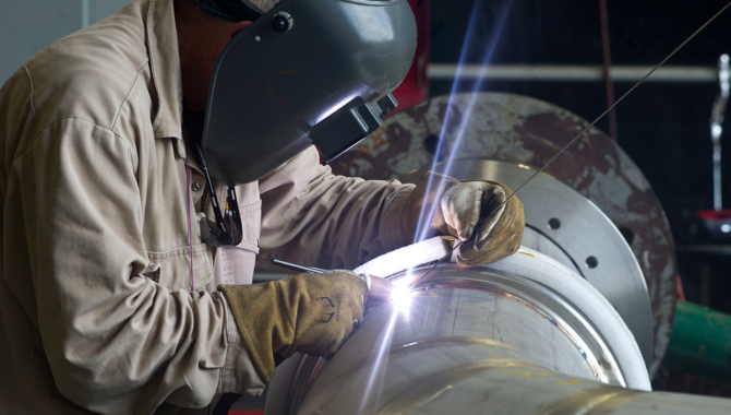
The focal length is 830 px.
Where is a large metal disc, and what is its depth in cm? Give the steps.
Position in the image: (532, 149)
Edge pixels: (405, 109), (670, 237)
Apparent size = √((670 − 405)² + (237 − 109)²) = 294 px
Physical size ≈ 55.5 cm
Distance from the camera = focal length × physical size ÷ apparent size = 830 × 55.5 ÷ 294 = 156.7 cm
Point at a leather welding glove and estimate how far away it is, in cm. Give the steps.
Position in the image: (296, 316)
Edge pixels: (238, 328), (363, 300)
Apparent size = √((363 − 238)² + (328 − 300)²) = 128 px
Physical size ≈ 16.4 cm
Distance from the camera = focal length × physical size ÷ apparent size = 830 × 16.4 ÷ 128 = 106.3 cm
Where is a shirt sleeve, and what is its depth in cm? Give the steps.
Position in the image: (328, 215)
Edge pixels: (262, 213), (399, 220)
Apparent size = √((399 − 262)² + (220 − 213)²) = 137 px
Physical size ≈ 24.0 cm
Distance from the camera = focal length × physical size ÷ apparent size = 830 × 24.0 ÷ 137 = 145.4 cm
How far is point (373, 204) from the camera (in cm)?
142.8
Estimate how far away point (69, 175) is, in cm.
97.2
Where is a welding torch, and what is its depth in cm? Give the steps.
Position in the image: (373, 287)
Edge pixels: (271, 260), (391, 292)
Apparent size = √((391 − 271)² + (292 − 260)²) = 124 px
Physical size ≈ 16.9 cm
Distance from the camera = focal length × physical size ÷ apparent size = 830 × 16.9 ÷ 124 = 113.1 cm
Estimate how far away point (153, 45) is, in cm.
113.2
